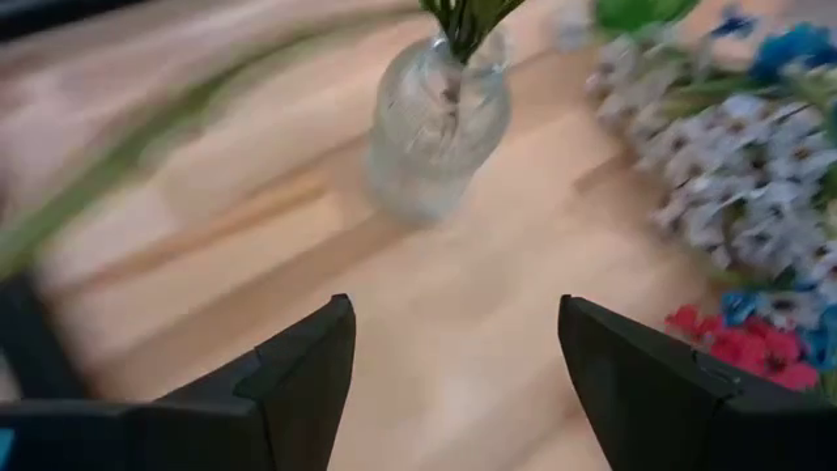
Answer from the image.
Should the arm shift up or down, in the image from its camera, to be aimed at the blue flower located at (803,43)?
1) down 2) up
2

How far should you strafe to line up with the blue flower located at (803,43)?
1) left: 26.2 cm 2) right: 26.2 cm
2

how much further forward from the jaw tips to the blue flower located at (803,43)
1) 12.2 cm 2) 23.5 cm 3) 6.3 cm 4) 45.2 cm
2

